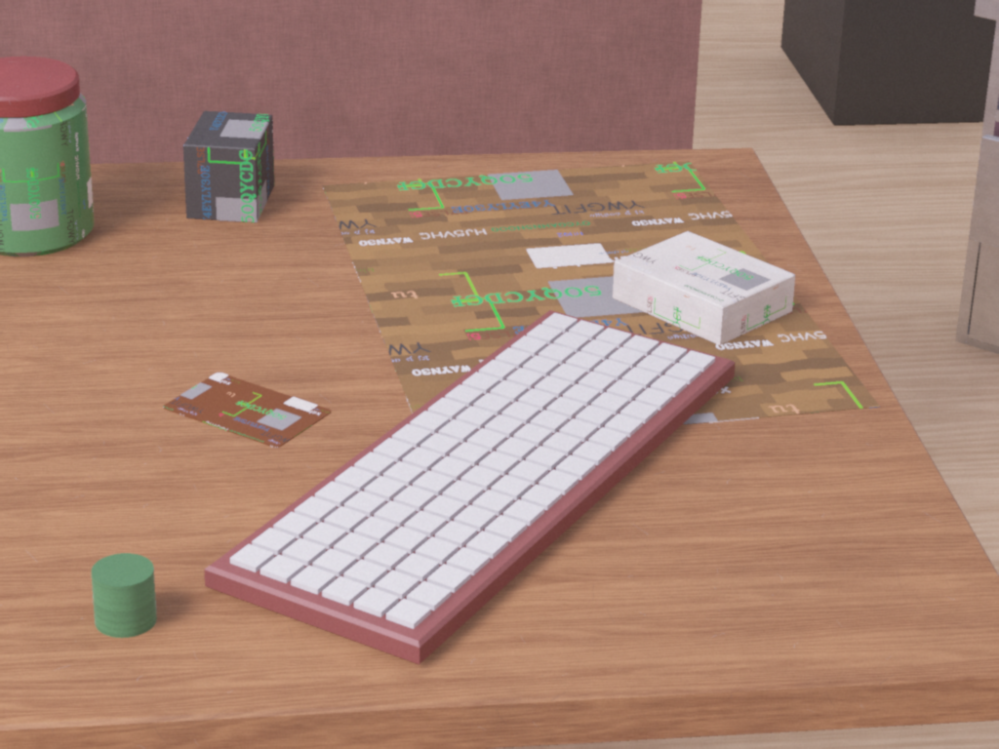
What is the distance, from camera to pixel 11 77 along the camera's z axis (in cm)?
149.1

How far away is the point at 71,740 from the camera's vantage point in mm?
1062

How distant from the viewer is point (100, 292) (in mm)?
1468

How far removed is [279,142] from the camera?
1.945 metres

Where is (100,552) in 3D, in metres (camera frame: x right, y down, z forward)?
(-0.210, 0.094, 1.190)

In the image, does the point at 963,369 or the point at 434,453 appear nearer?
the point at 434,453

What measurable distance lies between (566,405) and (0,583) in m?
0.342

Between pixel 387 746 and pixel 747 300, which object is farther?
pixel 747 300

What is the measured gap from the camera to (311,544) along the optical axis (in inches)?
45.98

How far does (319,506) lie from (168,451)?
12.8 centimetres

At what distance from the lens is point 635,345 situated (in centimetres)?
137.7

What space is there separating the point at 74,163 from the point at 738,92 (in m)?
2.462

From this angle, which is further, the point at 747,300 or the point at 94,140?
the point at 94,140

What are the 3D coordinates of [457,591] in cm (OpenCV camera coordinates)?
(-2.1, 10.9, 113.7)

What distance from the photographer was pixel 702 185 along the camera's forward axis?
5.398 ft

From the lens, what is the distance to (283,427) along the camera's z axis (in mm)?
1311

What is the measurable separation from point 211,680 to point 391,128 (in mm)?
934
